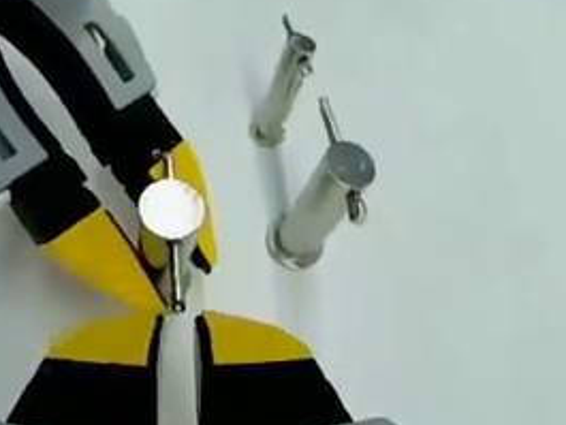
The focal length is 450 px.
distance camera the spot at [391, 206]
Tell me briefly.
Answer:
Roughly 9.3 inches.
Depth reading at the spot at [528, 142]? Tell me briefly.
Answer:
The spot at [528, 142] sits about 11.9 inches away.
Which is the more distant of the spot at [379, 306] and the spot at [500, 28]? Tell me briefly.
Answer:
The spot at [500, 28] is the farther one.
From the camera, how far is the spot at [154, 24]? Tell me briefly.
Answer:
Roughly 10.0 inches.
Depth reading at the spot at [13, 33]? Tell me briefly.
Answer:
Around 5.3 inches.
